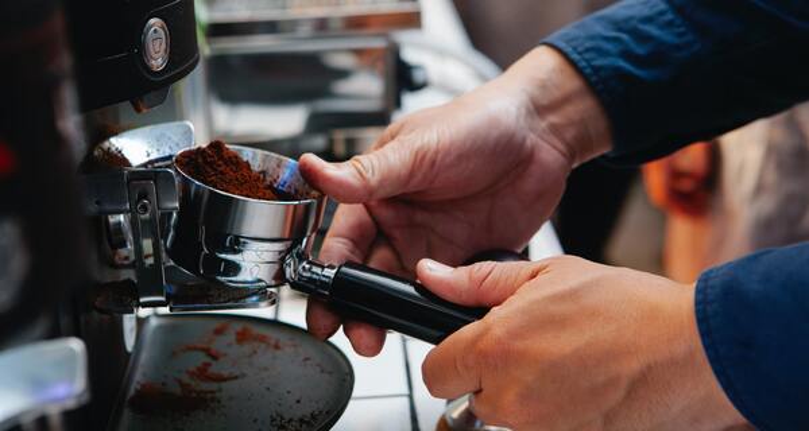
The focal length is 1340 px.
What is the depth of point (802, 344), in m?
0.620
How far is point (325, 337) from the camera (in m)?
0.742
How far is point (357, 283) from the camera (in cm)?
69.9
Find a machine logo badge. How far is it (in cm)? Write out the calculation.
Position in the image: (155, 45)
Opposite edges: (155, 18), (155, 70)
Size in pixels = 70 - 18 = 52 px
Real size ~ 2.5 cm
Distance from the camera = focal length * real size / size in pixels = 1340 * 2.5 / 52 = 64.4 cm
